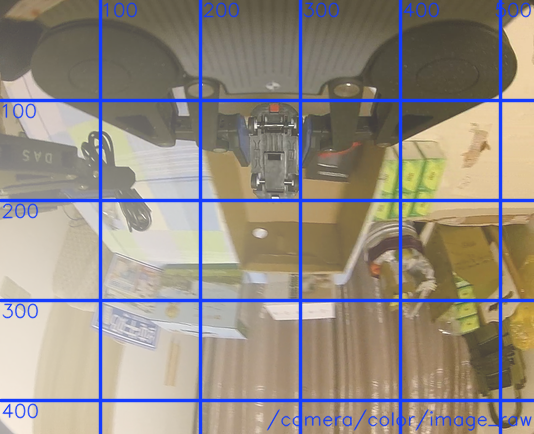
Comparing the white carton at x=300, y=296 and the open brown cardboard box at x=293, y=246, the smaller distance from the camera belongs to the open brown cardboard box.
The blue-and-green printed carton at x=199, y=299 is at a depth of 25.9 in.
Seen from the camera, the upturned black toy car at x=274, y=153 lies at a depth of 5.2 in.
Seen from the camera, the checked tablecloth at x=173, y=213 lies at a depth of 22.2 in.
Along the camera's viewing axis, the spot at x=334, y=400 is 44.7 in out.
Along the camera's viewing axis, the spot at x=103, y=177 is 5.8 in out.
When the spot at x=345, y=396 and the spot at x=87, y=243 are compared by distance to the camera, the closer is the spot at x=87, y=243.
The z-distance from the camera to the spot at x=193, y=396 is 45.4 in.
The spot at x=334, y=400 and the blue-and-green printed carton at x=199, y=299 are 43.0 in apart.
